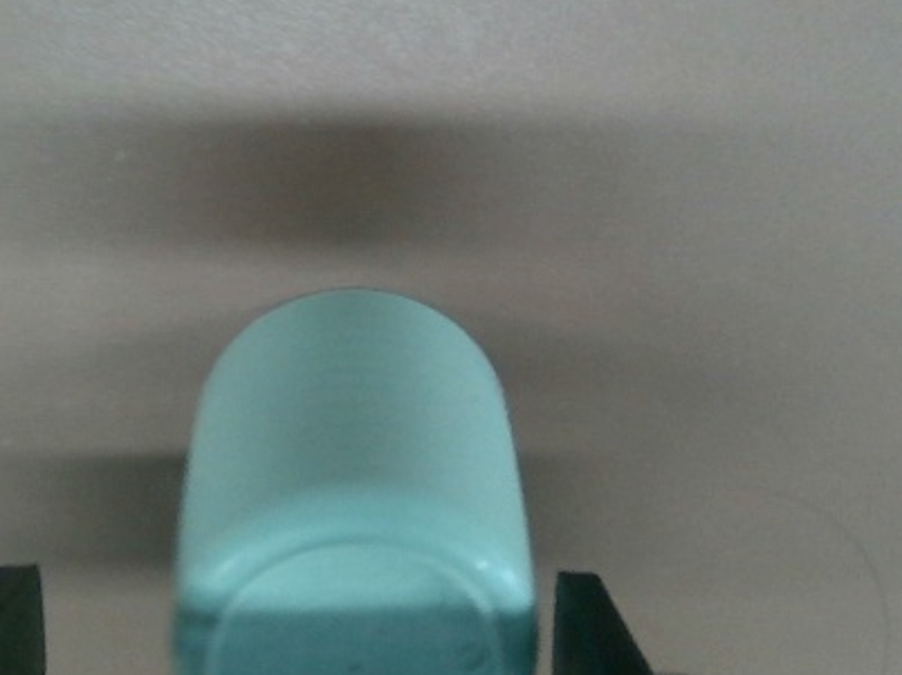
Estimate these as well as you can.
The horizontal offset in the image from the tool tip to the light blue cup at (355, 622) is 0.009 meters to the right.
